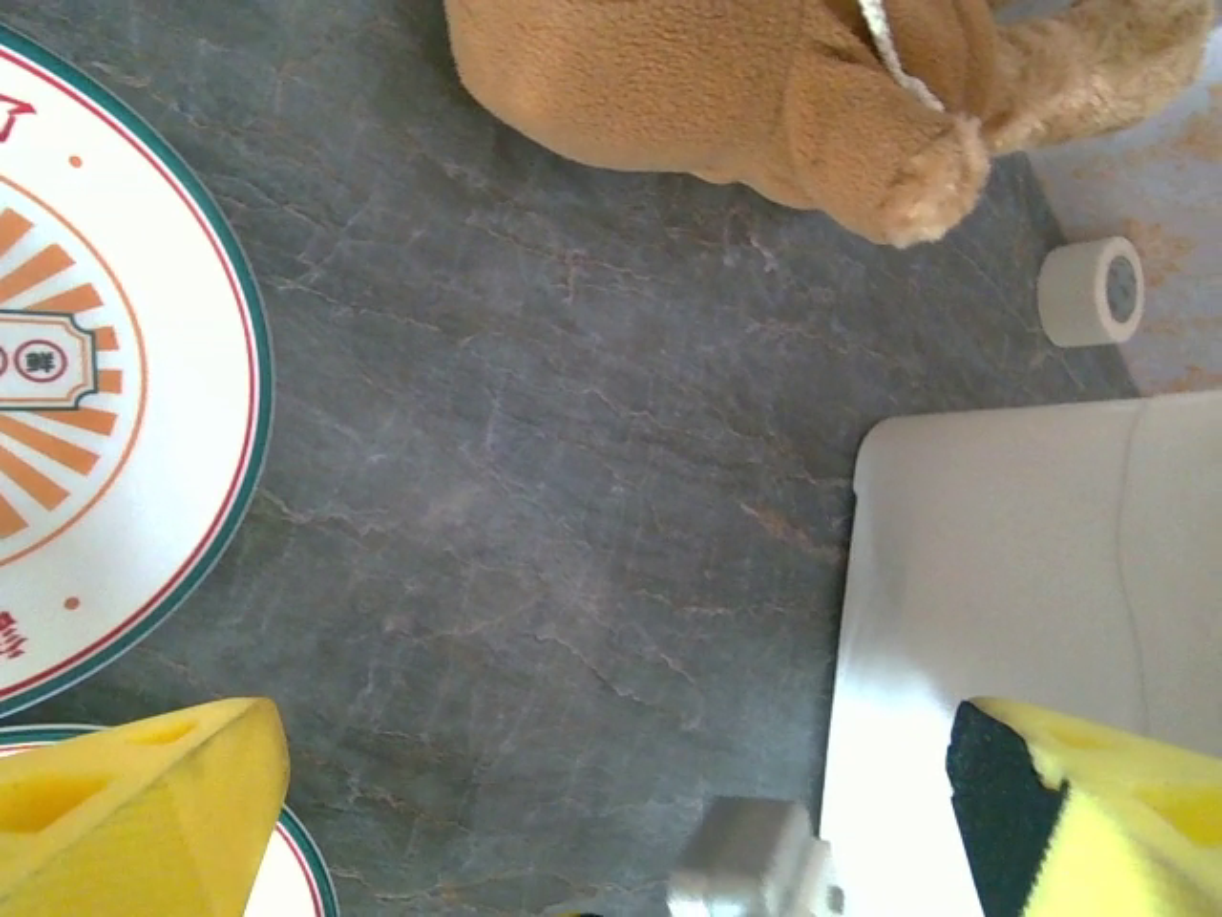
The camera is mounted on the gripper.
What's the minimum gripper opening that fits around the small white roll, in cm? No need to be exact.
Probably around 7 cm.

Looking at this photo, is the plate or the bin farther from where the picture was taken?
My answer is the bin.

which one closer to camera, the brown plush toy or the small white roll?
The closer one is the brown plush toy.

